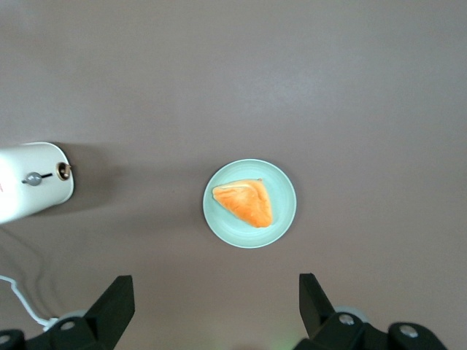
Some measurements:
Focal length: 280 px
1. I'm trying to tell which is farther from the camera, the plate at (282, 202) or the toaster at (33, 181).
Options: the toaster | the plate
the plate
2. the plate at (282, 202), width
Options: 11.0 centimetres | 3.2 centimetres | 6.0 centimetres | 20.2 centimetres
20.2 centimetres
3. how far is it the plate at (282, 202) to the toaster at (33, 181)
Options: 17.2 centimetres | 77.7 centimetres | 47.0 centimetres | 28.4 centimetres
47.0 centimetres
